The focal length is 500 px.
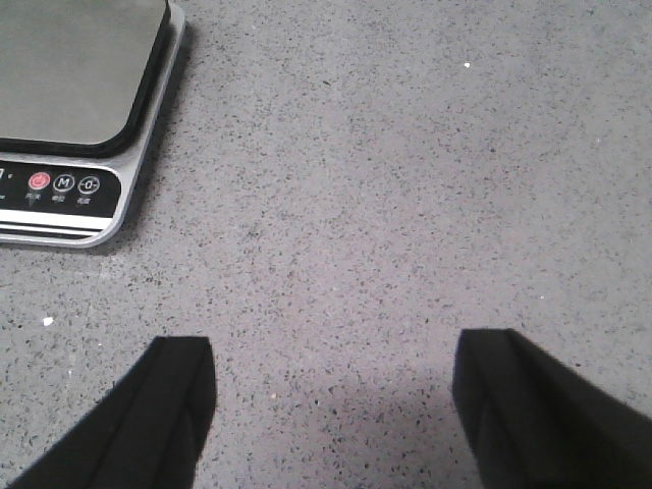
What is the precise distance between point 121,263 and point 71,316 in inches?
1.50

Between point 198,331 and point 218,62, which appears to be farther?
point 218,62

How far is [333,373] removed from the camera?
26.3 cm

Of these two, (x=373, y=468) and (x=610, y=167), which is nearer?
(x=373, y=468)

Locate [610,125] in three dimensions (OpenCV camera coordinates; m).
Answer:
(0.201, -0.075, 0.353)

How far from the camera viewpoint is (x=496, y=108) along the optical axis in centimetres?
35.9

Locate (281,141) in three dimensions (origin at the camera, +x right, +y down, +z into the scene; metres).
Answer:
(-0.028, -0.062, 0.340)

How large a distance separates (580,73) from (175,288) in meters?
0.328

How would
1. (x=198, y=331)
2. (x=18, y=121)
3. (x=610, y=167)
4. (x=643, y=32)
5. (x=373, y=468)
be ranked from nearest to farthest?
1. (x=373, y=468)
2. (x=198, y=331)
3. (x=18, y=121)
4. (x=610, y=167)
5. (x=643, y=32)

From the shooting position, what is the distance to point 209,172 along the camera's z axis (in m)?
0.325

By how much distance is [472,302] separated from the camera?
11.22 inches

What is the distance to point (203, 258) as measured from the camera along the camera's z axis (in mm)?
295

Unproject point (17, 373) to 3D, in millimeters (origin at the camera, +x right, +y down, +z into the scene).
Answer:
(-157, 72, 260)

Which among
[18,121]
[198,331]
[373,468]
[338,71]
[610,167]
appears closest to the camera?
[373,468]

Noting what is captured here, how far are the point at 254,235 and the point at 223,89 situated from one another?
12.4 centimetres

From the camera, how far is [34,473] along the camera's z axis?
6.9cm

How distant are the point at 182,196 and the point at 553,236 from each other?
0.230m

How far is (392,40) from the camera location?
392 mm

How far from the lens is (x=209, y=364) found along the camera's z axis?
115mm

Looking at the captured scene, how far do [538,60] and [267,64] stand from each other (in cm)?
20.5

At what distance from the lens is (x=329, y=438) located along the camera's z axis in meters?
0.248

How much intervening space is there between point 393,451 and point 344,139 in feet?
0.646

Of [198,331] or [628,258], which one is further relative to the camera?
[628,258]
